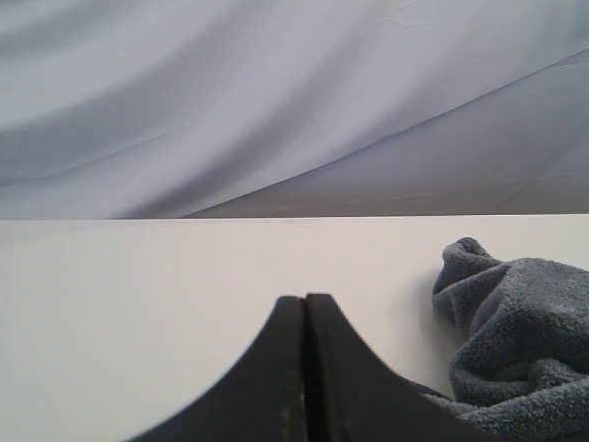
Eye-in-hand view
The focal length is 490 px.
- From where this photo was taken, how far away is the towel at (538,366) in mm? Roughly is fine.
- approximately 304 mm
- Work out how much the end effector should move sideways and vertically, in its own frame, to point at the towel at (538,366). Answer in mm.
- right: 143 mm / down: 118 mm
